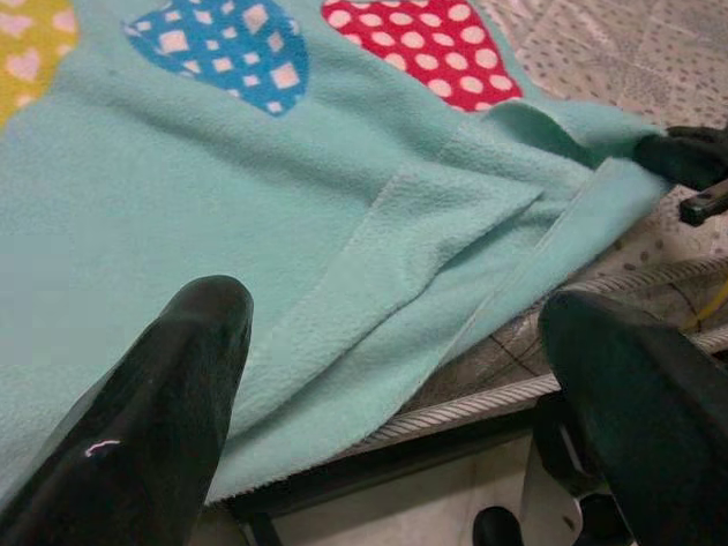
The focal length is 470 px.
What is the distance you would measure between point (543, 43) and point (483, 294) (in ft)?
0.99

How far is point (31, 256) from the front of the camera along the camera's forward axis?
0.23 meters

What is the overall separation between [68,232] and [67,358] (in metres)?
0.07

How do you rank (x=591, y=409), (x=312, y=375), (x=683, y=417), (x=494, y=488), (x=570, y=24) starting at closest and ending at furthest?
1. (x=683, y=417)
2. (x=591, y=409)
3. (x=312, y=375)
4. (x=570, y=24)
5. (x=494, y=488)

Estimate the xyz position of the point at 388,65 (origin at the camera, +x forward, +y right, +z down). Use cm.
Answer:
(31.8, 1.7, -14.2)

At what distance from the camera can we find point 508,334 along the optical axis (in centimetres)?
27.2

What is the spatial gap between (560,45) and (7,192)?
45.1 centimetres

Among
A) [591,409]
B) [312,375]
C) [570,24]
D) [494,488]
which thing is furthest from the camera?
[494,488]

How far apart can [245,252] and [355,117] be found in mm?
127

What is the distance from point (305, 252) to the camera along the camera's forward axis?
0.833 ft

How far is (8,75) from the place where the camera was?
27.8 cm

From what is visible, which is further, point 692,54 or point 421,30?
point 692,54

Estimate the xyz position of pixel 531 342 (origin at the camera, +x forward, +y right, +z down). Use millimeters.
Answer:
(280, 101, 42)

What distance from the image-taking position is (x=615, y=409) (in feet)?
0.25

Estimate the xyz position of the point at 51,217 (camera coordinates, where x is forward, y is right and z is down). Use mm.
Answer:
(238, -159, -28)

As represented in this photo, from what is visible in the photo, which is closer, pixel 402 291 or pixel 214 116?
pixel 402 291

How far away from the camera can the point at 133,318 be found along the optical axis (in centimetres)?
21.9

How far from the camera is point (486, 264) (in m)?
0.27

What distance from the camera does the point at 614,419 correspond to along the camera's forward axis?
7.7 cm

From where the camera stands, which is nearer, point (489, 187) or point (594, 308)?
point (594, 308)

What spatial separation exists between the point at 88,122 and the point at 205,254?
0.371 feet

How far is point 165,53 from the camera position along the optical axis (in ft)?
1.04

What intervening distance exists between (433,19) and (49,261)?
357 mm
